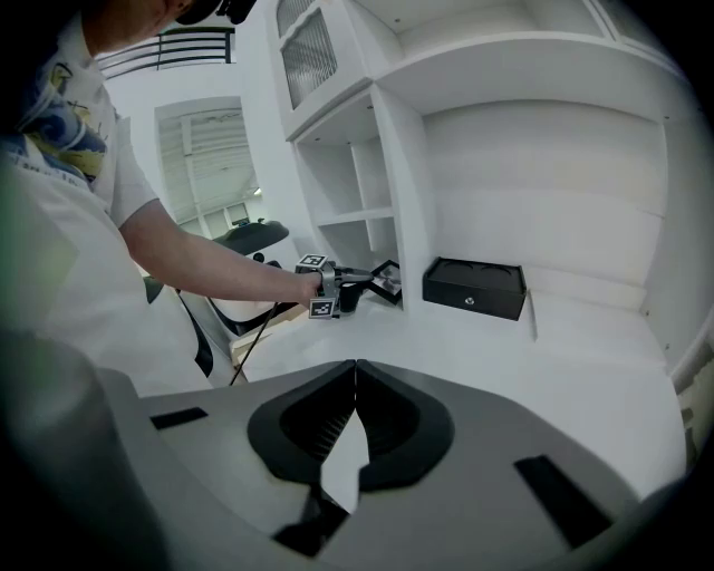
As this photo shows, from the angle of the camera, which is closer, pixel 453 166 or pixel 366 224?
pixel 453 166

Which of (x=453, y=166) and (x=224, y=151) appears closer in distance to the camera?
(x=453, y=166)

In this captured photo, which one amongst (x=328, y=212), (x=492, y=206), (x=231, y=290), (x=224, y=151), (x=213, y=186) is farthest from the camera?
(x=213, y=186)

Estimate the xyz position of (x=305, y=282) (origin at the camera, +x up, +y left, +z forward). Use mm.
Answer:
(-4, 112, 347)

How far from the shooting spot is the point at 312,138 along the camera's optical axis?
0.351m

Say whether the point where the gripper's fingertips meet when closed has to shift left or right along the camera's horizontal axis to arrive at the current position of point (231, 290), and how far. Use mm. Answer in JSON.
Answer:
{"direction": "left", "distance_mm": 213}

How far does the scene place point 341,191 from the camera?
497 mm

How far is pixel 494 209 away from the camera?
0.335 meters

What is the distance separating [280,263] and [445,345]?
714 millimetres

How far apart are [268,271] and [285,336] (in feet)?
0.757

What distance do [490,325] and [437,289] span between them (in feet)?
0.470

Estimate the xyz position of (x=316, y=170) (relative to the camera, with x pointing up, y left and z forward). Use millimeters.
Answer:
(312, 119, 418)

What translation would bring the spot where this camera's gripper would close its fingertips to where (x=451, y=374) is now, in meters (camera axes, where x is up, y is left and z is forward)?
(-0.113, -0.171, 0.150)

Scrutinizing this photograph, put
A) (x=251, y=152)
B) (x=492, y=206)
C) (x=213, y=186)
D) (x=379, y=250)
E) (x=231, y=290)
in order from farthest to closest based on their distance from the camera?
(x=213, y=186)
(x=251, y=152)
(x=379, y=250)
(x=492, y=206)
(x=231, y=290)

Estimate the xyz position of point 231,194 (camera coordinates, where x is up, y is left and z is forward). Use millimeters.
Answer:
(2183, 3209, 3407)

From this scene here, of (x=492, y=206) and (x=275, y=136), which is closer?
(x=492, y=206)

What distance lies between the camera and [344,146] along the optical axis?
1.494ft

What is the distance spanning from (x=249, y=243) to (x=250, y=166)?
352.1 centimetres

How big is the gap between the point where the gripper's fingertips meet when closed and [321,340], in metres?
0.327

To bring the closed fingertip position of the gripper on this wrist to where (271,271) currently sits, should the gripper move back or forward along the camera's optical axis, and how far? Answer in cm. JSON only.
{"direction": "forward", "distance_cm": 19.7}

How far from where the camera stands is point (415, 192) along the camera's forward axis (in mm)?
325

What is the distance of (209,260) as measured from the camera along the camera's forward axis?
0.219m

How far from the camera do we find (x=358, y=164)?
50.8 cm

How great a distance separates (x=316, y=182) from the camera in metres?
0.428

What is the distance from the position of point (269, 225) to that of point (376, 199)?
0.508 meters

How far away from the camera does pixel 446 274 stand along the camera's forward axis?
1.269 ft

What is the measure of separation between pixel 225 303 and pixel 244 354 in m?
0.269
